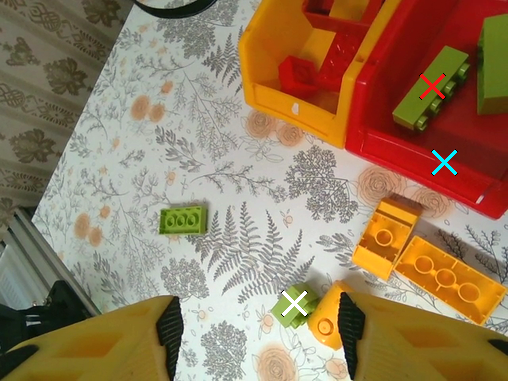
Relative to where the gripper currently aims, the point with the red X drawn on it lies 0.135 meters to the right and 0.044 meters up.
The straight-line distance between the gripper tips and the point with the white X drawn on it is 0.178 meters.
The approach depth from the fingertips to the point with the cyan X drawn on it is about 0.130 meters.
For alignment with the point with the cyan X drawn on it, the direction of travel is right.
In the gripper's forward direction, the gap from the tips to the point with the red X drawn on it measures 0.176 meters.
